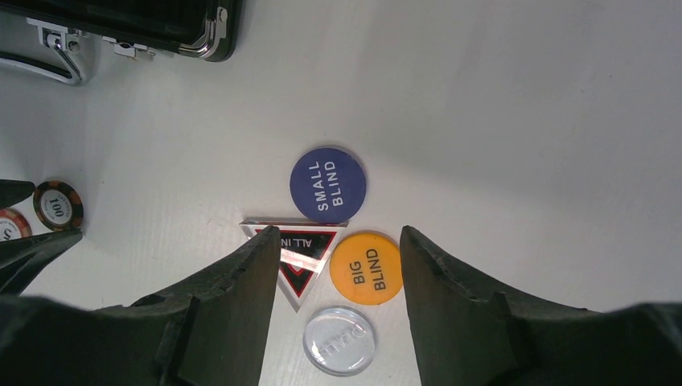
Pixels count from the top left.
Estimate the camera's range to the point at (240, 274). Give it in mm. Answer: 91 mm or so.
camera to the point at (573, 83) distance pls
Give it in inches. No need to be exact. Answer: Approximately 7 in.
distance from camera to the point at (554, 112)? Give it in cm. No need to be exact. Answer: Its depth is about 19 cm.
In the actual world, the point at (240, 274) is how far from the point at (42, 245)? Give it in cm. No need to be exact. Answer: About 21 cm.
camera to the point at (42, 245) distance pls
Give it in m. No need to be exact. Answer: Depth: 0.22 m.
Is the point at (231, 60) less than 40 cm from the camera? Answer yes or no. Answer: yes
